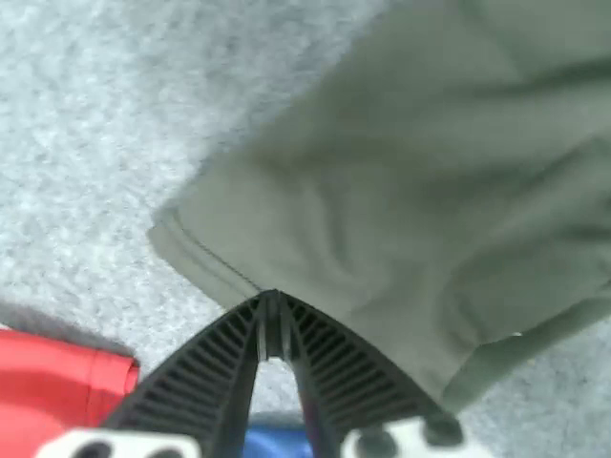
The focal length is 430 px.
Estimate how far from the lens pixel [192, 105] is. around 18.0cm
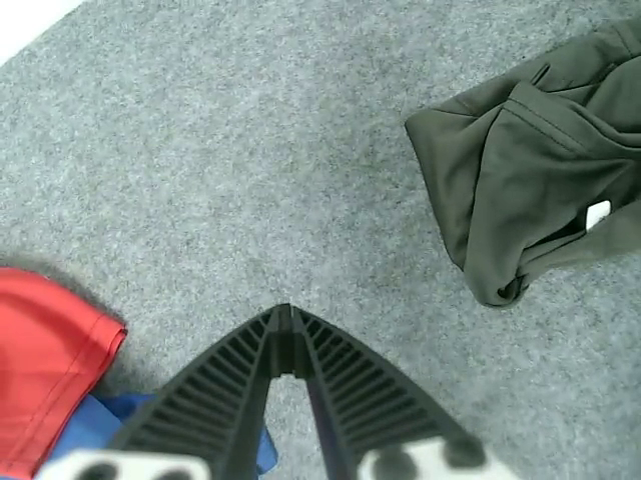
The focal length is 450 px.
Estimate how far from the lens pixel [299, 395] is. around 30.2cm
